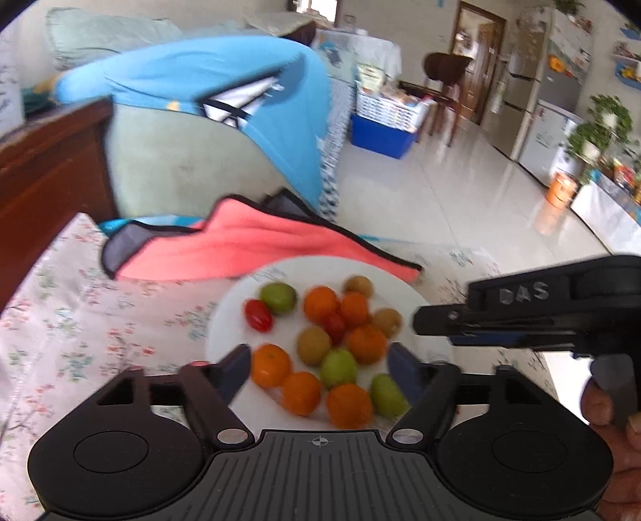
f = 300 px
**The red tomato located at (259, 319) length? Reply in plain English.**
I'd say 0.030 meters.

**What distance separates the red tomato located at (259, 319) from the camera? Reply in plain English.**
Roughly 0.237 meters from the viewpoint.

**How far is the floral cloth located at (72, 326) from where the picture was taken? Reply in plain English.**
I'd say 0.217 meters.

